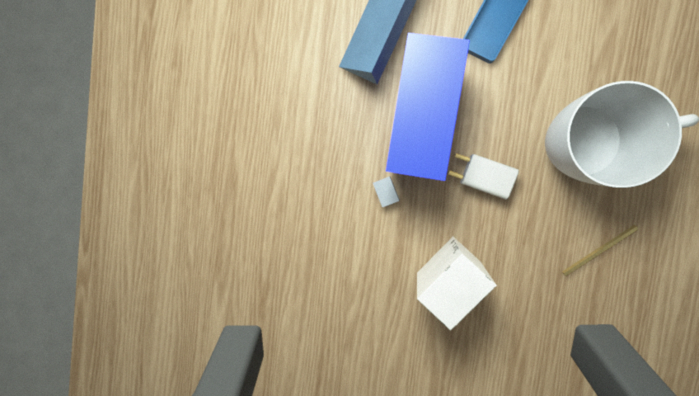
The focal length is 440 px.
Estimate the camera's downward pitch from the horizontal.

80 deg

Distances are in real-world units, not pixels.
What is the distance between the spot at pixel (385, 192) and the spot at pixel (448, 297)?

136 millimetres

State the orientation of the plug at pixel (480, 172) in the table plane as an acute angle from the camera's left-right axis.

20 deg

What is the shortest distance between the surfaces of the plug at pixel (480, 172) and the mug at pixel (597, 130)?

32 millimetres

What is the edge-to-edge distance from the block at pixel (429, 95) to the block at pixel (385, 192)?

6 millimetres

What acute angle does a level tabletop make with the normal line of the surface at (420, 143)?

90 deg

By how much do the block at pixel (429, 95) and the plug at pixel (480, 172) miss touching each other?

7 millimetres

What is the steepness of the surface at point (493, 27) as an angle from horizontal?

0 deg

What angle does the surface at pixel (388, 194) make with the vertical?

90 deg

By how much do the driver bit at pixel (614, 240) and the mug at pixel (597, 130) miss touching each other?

63 millimetres

